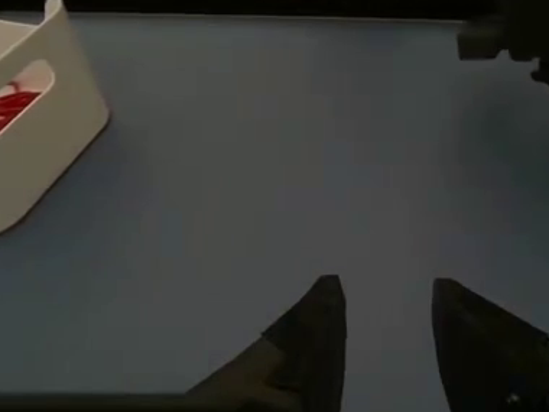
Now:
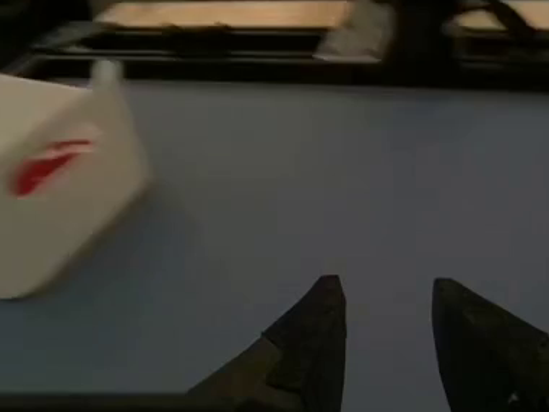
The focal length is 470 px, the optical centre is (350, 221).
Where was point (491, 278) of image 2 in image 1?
[433, 193]
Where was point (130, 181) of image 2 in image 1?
[88, 119]
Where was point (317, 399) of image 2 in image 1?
on the gripper
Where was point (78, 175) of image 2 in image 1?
[37, 115]
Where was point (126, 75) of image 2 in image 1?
[67, 8]
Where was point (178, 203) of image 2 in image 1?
[138, 138]
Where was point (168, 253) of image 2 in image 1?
[135, 187]
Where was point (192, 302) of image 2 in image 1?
[164, 230]
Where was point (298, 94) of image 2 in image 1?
[248, 25]
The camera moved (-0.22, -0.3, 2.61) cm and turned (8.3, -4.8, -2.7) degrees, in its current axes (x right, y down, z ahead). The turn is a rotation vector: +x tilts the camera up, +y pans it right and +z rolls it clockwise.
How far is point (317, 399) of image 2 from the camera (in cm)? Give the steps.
In image 1: it moves with the camera, so can't triangulate
Depth by eye ~ 6.7 cm
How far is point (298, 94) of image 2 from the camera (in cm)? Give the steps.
In image 1: (248, 25)
Lens distortion: small
With the camera's turn undone = (248, 25) rotated by (-8.3, 4.8, 2.7) degrees = (300, 100)
Shift in y = 100 - 94 = 6 px, too small to triangulate
Depth by eye ~ 38.3 cm
